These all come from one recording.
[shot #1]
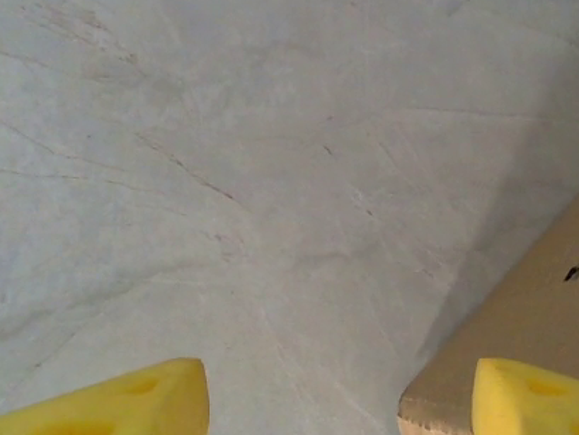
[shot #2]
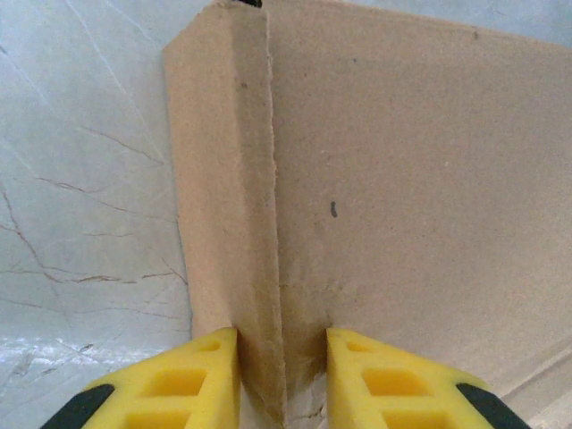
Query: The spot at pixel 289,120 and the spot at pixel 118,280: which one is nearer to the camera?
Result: The spot at pixel 289,120.
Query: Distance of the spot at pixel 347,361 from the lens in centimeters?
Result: 7.5 cm.
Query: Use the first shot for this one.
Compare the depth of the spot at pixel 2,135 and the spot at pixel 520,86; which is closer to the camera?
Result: The spot at pixel 2,135.
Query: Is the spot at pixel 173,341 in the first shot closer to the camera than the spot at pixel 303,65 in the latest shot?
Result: No.
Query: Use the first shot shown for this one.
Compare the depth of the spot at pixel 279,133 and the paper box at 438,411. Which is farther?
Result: The spot at pixel 279,133.
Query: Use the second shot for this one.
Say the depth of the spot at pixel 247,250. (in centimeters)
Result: 7.9 cm.
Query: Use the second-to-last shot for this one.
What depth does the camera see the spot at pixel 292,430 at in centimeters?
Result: 19.2 cm.
